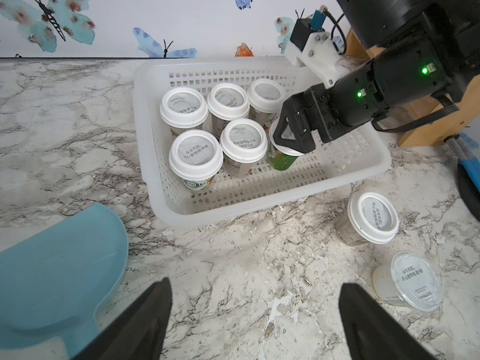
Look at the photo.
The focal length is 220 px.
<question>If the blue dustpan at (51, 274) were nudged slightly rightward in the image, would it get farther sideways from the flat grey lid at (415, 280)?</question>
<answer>no</answer>
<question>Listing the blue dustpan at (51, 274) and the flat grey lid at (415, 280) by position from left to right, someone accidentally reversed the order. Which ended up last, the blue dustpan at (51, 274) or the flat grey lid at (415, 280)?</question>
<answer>the blue dustpan</answer>
